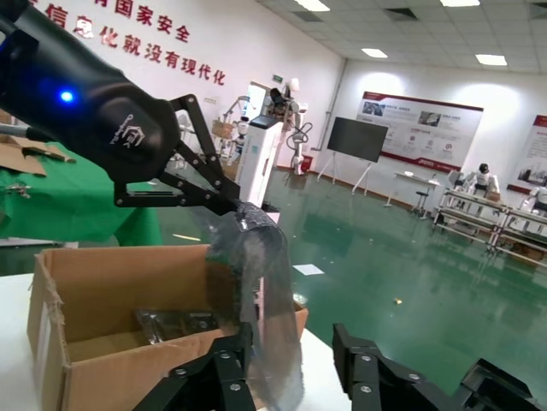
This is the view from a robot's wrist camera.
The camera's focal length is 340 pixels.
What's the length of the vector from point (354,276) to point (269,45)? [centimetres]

522

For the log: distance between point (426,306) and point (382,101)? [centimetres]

512

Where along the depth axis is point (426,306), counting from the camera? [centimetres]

277

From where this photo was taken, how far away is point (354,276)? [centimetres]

302

